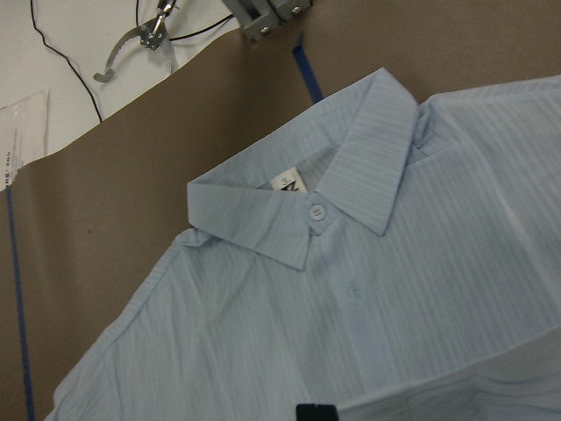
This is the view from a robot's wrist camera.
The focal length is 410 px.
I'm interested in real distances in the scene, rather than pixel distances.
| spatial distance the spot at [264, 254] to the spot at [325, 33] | 20 centimetres. |
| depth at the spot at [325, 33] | 35 centimetres. |
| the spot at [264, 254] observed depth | 34 centimetres. |
